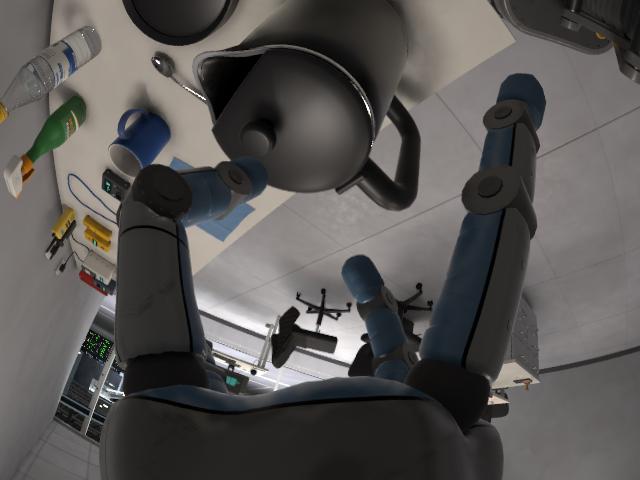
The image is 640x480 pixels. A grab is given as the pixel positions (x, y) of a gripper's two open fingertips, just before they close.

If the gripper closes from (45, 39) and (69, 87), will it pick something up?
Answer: No

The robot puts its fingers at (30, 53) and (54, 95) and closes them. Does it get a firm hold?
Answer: Yes

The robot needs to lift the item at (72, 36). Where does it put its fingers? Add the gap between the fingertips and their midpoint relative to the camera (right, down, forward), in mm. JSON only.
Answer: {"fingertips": [[31, 51], [55, 94]], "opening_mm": 84, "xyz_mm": [-409, -247, 277]}

